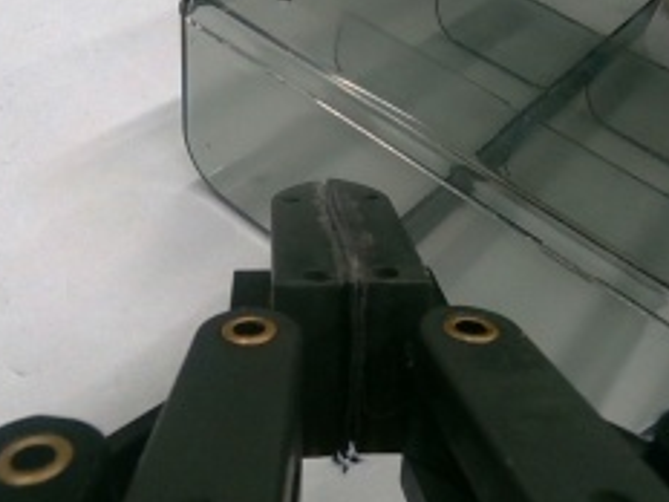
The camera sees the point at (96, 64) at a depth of 0.188 m.
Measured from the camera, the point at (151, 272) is 0.142 m away.
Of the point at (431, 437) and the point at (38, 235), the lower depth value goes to the point at (431, 437).
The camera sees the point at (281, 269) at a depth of 0.087 m.
